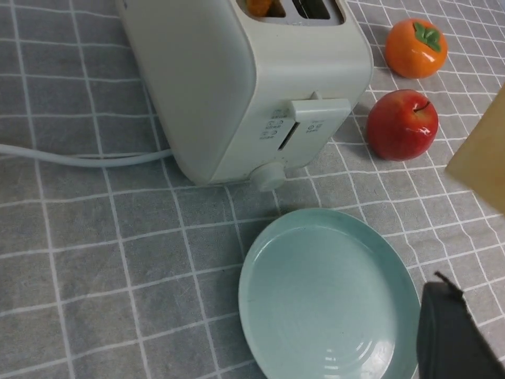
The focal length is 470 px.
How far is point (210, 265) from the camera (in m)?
0.40
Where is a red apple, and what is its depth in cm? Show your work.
Pixel: (402, 123)
Edges: (366, 125), (438, 125)
Size in the image = 438 - 366 = 72 px
True size ≈ 8.2 cm
Distance from the camera = focal length * true size / size in the image = 470 * 8.2 / 72 = 53.5 cm
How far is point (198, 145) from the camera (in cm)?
37.3
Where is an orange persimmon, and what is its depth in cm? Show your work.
Pixel: (415, 47)
Edges: (385, 45), (448, 52)
Size in the image = sqrt((448 - 385)^2 + (52 - 45)^2) = 63 px
True size ≈ 8.6 cm
Distance from the camera = focal length * true size / size in the image = 470 * 8.6 / 63 = 64.2 cm
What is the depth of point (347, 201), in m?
0.51
